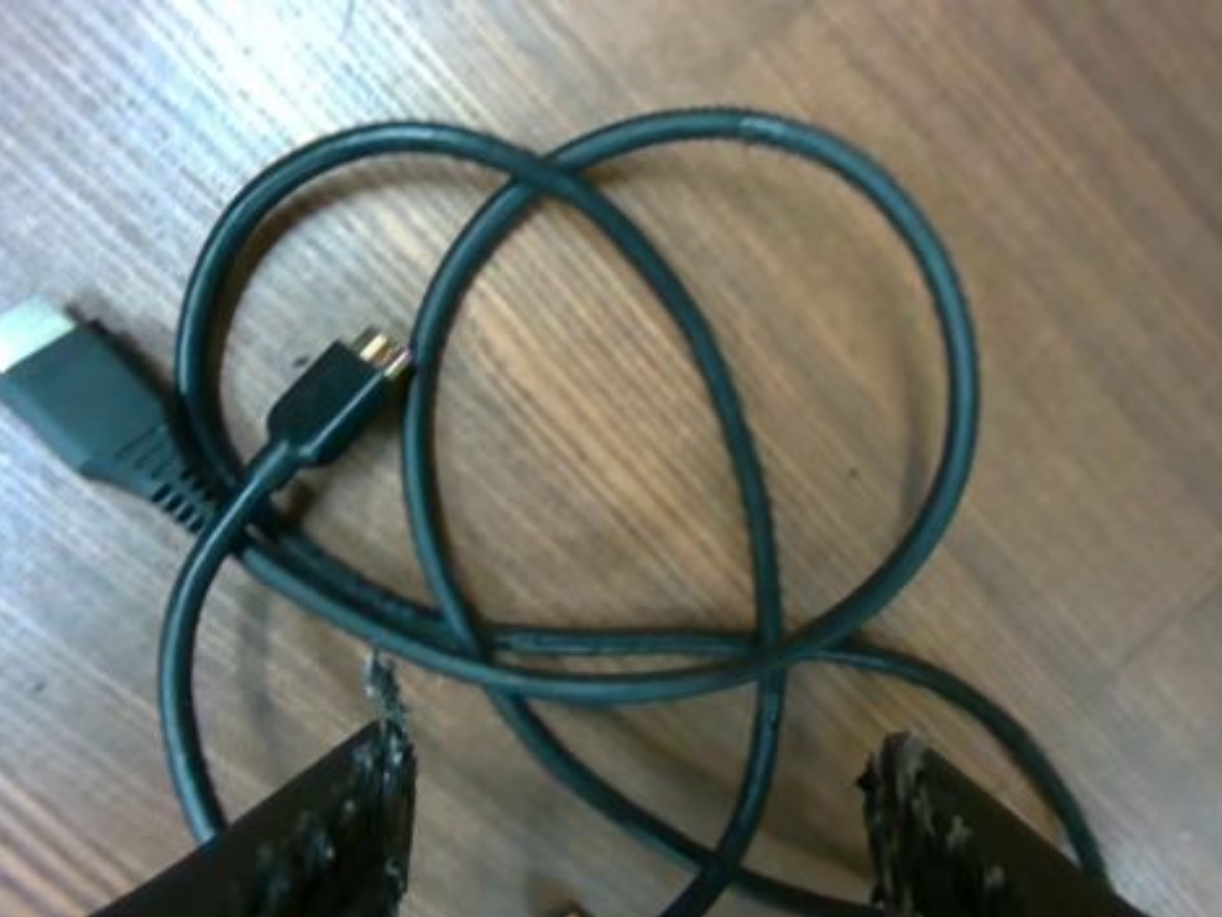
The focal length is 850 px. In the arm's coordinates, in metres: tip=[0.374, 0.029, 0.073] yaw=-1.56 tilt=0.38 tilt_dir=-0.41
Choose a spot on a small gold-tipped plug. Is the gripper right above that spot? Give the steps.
Small gold-tipped plug: at (343, 401)
Spot straight below the gripper: (586, 590)
Gap right in the picture ≈ -0.045 m
Gap up in the picture ≈ 0.039 m
Picture right, in the arm's axes = (cos(yaw), sin(yaw)) = (cos(-1.56), sin(-1.56)) = (0.011, -1.000)
Picture up, in the arm's axes = (-sin(yaw), cos(yaw)) = (1.000, 0.011)
Move = gap right × picture right + gap up × picture up = -0.045 × (0.011, -1.000) + 0.039 × (1.000, 0.011) = (0.039, 0.045) m
Target = tip + move = (0.374, 0.029) + (0.039, 0.045) = (0.413, 0.074) m
Distance to move = √(0.039² + 0.045²) = 0.060 m
Lined up (within 0.02 m)? 0.060 ≥ 0.02, so no
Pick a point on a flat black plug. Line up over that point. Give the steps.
Flat black plug: at (82, 403)
Spot straight below the gripper: (586, 590)
Gap right in the picture ≈ -0.089 m
Gap up in the picture ≈ 0.039 m
Picture right, in the arm's axes = (cos(yaw), sin(yaw)) = (cos(-1.56), sin(-1.56)) = (0.011, -1.000)
Picture up, in the arm's axes = (-sin(yaw), cos(yaw)) = (1.000, 0.011)
Move = gap right × picture right + gap up × picture up = -0.089 × (0.011, -1.000) + 0.039 × (1.000, 0.011) = (0.038, 0.089) m
Target = tip + move = (0.374, 0.029) + (0.038, 0.089) = (0.412, 0.118) m
Distance to move = √(0.038² + 0.089²) = 0.097 m
Lined up already (within 0.02 m)? 0.097 ≥ 0.02, so no
